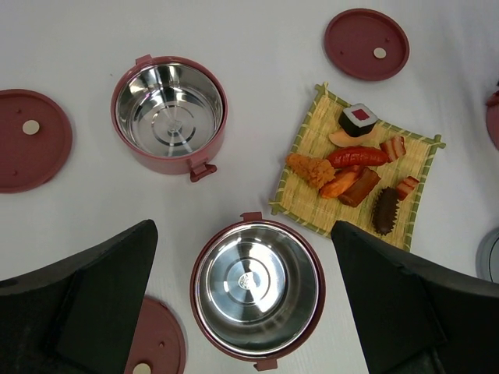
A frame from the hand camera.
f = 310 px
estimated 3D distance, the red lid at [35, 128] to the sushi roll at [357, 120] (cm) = 44.7
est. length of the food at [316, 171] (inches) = 2.3
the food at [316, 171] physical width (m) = 0.035
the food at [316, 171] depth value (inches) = 16.4
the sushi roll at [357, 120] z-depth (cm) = 43.6
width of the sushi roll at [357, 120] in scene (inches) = 2.0
